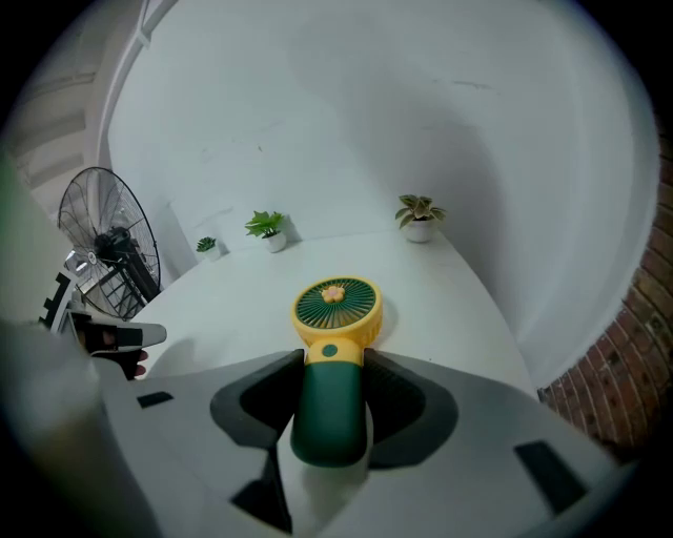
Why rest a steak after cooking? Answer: Resting lets the meat hold on to more of its juices when cut.
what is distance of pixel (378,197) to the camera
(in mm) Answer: 302 mm.
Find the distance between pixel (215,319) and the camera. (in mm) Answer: 206 mm.
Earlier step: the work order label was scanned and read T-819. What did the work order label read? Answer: T-819
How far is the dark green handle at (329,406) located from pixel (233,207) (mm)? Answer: 511 mm.
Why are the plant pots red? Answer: They aren't red; they're white.
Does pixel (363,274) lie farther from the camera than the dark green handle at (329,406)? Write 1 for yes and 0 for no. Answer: 1
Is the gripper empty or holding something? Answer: The gripper is holding something between its jaws.
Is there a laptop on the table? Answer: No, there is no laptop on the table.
